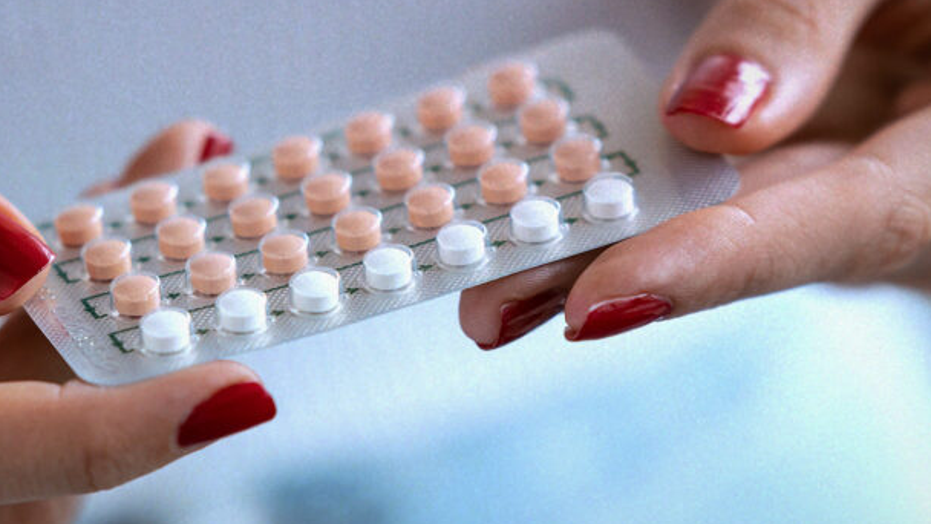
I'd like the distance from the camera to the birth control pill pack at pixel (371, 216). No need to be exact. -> approximately 11 inches
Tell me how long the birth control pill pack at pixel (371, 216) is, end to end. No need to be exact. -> approximately 4 inches
